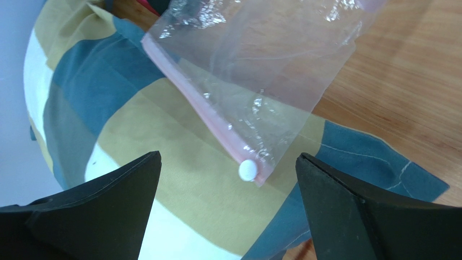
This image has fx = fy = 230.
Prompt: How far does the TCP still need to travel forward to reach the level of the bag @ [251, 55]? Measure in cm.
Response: 17.2 centimetres

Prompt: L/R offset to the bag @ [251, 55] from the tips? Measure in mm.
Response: right 29 millimetres

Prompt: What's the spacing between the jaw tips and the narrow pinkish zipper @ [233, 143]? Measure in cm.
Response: 4.8 centimetres

